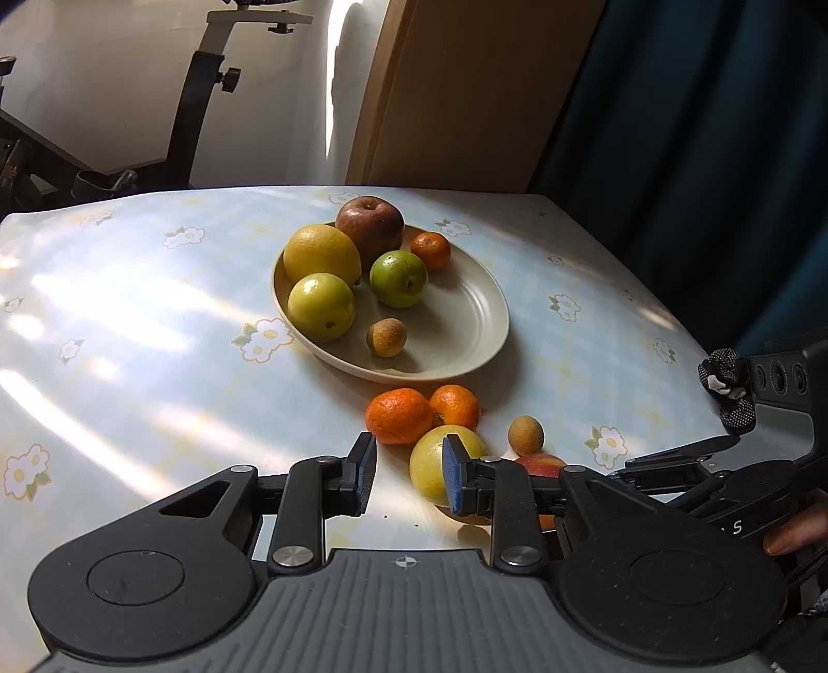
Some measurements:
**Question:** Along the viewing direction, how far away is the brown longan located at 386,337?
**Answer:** Roughly 10.5 inches.

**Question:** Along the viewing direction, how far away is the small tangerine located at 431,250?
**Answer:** Roughly 13.8 inches.

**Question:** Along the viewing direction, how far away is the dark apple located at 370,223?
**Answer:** Roughly 12.1 inches.

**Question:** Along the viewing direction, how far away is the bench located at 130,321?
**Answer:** Roughly 9.5 inches.

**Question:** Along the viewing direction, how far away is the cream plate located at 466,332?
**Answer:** Roughly 12.9 inches.

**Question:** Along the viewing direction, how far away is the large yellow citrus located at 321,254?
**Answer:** Roughly 10.8 inches.

